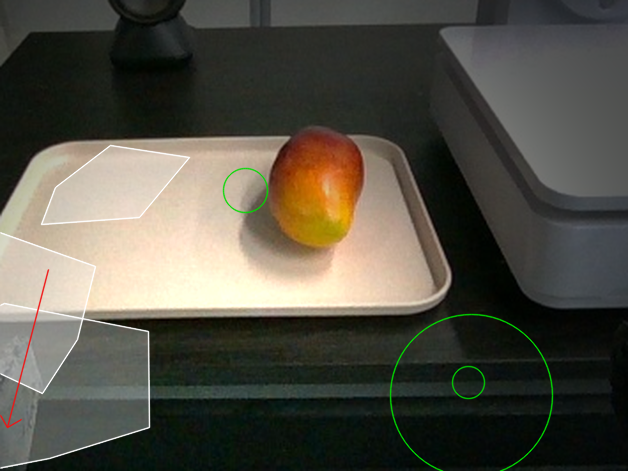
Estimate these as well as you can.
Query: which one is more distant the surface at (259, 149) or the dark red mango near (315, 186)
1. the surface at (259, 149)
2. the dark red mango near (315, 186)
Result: 1
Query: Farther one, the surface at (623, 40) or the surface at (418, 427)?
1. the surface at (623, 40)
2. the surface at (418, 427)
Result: 1
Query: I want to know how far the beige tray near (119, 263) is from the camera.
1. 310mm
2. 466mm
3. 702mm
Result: 2
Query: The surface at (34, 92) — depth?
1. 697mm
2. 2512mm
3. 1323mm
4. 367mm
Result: 1
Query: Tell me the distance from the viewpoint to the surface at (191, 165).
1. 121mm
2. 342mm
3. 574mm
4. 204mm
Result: 3
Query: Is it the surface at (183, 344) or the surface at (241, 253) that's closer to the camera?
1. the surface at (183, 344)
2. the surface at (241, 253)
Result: 1
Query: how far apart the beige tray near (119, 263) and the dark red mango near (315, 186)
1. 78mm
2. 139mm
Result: 2
